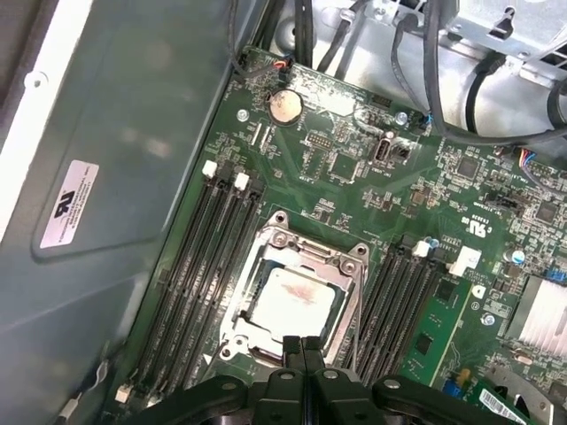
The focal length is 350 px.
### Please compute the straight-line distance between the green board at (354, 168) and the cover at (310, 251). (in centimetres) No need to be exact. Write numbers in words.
six centimetres

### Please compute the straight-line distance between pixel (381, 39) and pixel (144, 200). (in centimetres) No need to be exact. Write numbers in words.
nineteen centimetres

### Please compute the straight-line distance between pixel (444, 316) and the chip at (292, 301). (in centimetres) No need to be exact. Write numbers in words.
nine centimetres

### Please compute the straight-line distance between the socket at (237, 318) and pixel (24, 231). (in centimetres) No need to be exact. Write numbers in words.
fourteen centimetres

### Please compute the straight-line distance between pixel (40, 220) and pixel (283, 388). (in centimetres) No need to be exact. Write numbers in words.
nine centimetres

